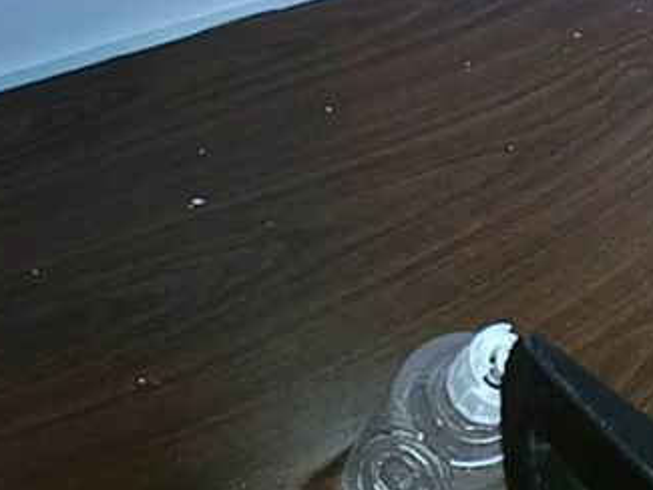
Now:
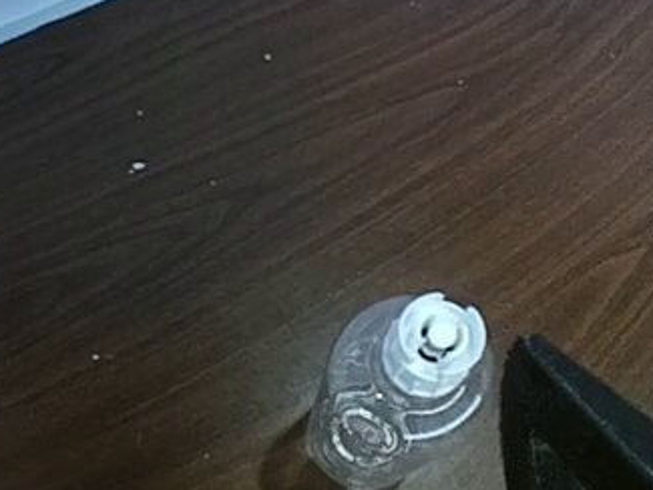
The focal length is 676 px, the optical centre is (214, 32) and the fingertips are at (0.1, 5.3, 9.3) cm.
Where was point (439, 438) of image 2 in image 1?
[491, 467]
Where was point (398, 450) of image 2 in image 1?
[443, 480]
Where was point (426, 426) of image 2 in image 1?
[481, 455]
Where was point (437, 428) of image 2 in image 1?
[491, 457]
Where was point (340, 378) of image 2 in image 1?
[395, 409]
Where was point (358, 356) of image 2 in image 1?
[413, 389]
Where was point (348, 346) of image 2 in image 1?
[410, 375]
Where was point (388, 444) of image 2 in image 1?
[431, 477]
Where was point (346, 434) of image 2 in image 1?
[385, 471]
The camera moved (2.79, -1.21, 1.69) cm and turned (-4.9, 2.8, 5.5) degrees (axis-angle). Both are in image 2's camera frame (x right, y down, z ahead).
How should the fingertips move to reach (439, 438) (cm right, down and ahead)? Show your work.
Same point in image 1: (491, 467)
Lens distortion: too large to triangulate
Estimated depth ≈ 21.3 cm
Right of the camera ≈ 8.4 cm
Down from the camera ≈ 15.2 cm
Offset = (right, down, depth) - fingertips = (8.4, 15.2, 21.3) - (0.1, 5.3, 9.3) = (8.3, 9.9, 12.0) cm
Between the fingers? no
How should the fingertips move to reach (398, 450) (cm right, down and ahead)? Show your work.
Same point in image 1: (443, 480)
Lens distortion: too large to triangulate
Estimated depth ≈ 21.7 cm
Right of the camera ≈ 7.0 cm
Down from the camera ≈ 15.9 cm
Offset = (right, down, depth) - fingertips = (7.0, 15.9, 21.7) - (0.1, 5.3, 9.3) = (6.9, 10.6, 12.4) cm
Between the fingers? no
